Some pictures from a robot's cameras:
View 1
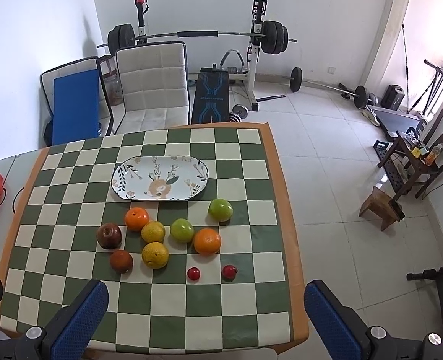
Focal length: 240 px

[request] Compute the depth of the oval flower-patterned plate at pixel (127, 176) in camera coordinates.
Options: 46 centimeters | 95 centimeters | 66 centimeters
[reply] 66 centimeters
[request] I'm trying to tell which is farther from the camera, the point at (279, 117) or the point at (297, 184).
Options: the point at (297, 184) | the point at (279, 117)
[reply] the point at (279, 117)
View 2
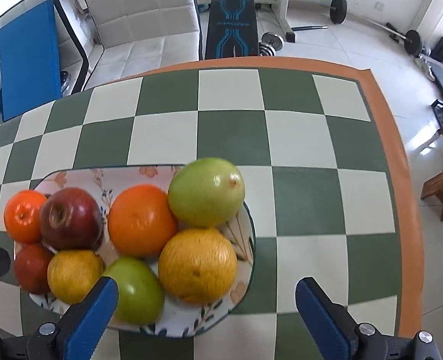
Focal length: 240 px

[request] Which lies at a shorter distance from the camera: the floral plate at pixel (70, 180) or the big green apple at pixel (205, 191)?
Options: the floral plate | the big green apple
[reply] the big green apple
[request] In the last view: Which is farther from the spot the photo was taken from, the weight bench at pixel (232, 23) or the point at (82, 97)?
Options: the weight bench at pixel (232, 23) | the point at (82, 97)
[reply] the weight bench at pixel (232, 23)
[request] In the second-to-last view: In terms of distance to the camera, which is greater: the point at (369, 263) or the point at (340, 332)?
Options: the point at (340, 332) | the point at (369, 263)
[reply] the point at (369, 263)
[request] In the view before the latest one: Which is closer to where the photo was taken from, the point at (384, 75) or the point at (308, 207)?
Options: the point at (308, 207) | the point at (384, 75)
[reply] the point at (308, 207)
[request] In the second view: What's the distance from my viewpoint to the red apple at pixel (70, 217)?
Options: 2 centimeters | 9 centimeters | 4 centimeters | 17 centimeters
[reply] 17 centimeters
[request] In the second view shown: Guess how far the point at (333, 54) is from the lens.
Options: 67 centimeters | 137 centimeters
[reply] 137 centimeters
